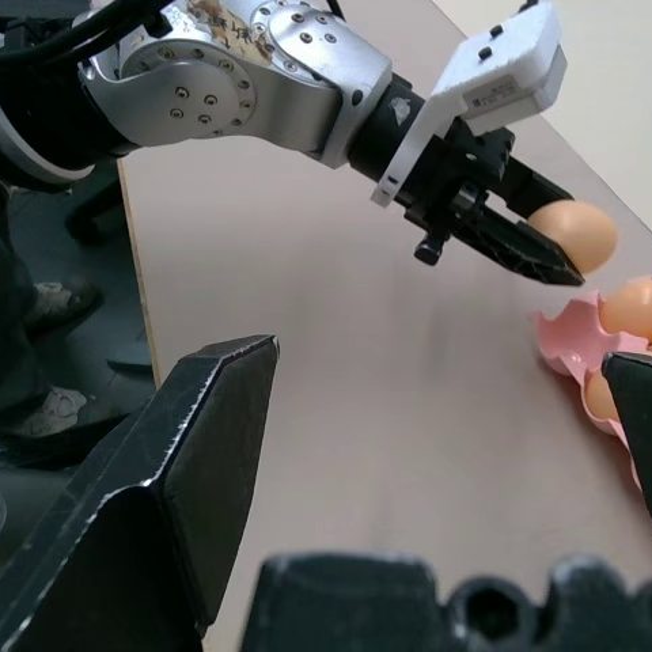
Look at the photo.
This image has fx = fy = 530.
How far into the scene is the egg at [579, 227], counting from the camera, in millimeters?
~288 mm
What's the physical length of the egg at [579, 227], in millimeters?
~47 mm
